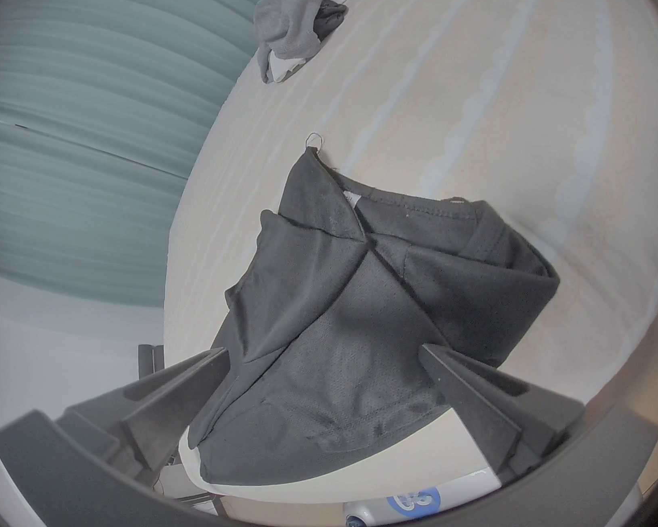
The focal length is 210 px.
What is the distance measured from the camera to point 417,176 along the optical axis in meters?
0.13

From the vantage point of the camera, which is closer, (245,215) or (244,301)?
(244,301)

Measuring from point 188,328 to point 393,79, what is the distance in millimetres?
611

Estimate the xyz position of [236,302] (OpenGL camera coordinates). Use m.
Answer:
(-0.107, -0.047, -0.228)

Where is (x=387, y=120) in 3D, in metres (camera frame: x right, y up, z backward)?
(0.050, 0.117, -0.147)

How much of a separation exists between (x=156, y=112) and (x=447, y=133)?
1649mm

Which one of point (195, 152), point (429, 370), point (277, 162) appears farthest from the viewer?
point (195, 152)

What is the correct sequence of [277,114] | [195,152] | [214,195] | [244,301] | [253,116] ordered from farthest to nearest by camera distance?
[195,152]
[214,195]
[253,116]
[277,114]
[244,301]

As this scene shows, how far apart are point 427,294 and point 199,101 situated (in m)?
1.64

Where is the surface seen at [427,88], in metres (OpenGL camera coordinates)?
(0.080, 0.136, -0.123)

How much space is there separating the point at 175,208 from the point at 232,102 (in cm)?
112.6

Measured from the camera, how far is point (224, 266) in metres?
0.32

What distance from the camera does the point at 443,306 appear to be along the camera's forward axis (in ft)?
0.31

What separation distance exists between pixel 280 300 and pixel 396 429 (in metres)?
0.13

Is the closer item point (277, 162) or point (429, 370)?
point (429, 370)

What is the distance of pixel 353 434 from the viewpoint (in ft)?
0.37

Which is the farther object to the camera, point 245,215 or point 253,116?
point 253,116

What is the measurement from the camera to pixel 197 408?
0.205 feet

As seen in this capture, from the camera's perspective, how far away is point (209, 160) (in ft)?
2.12

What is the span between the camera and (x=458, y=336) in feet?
0.29

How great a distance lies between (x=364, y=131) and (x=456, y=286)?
0.15 m

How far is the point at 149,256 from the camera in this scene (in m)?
1.53

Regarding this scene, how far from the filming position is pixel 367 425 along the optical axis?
0.358 ft
